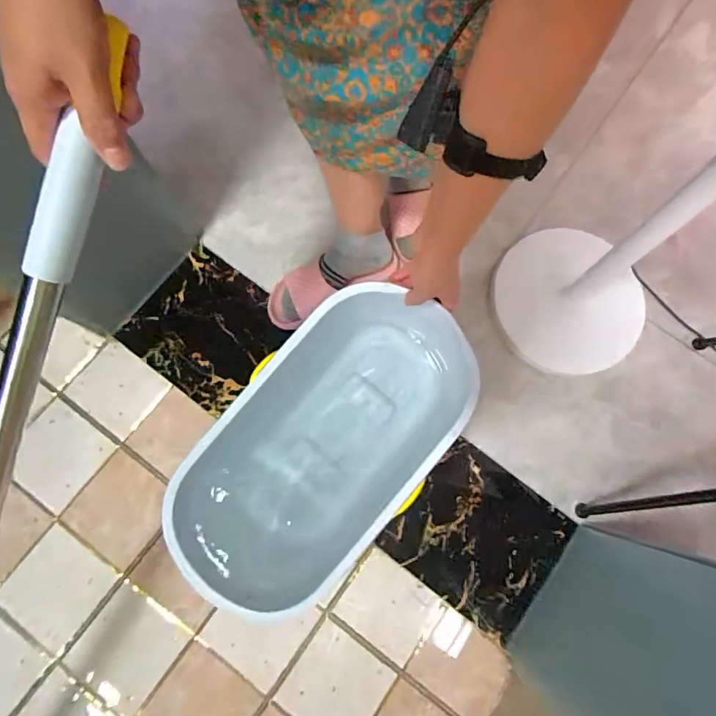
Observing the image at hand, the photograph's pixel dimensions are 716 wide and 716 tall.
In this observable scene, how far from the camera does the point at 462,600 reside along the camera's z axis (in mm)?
720

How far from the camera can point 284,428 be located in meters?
0.72

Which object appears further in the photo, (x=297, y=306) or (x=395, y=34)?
(x=297, y=306)

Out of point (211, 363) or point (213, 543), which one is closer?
point (213, 543)

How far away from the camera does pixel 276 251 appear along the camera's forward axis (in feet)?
2.81

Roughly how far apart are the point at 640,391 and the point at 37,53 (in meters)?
0.92

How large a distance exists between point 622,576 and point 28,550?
92.4cm

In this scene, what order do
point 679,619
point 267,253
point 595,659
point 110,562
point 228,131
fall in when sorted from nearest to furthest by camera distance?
point 679,619 < point 595,659 < point 110,562 < point 267,253 < point 228,131

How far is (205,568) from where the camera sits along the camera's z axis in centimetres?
57.7

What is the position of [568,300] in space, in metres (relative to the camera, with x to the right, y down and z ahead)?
(0.368, -0.100, 0.748)

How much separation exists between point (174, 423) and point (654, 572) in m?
0.80

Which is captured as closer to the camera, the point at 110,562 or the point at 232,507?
the point at 232,507

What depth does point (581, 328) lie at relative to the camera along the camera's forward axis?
757 millimetres

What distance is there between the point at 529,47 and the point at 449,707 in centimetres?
85.5

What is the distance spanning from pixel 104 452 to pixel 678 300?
47.86 inches

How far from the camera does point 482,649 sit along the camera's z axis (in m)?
0.71

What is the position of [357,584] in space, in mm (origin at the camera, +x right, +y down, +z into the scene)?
(0, 374, 738)

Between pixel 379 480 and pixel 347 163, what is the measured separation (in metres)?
0.48

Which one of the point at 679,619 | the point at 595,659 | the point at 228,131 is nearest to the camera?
the point at 679,619

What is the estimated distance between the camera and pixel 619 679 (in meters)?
0.60

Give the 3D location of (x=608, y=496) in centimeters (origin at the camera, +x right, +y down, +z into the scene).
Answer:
(43.8, 24.0, 75.4)

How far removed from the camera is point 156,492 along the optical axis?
2.488 ft

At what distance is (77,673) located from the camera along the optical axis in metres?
0.69
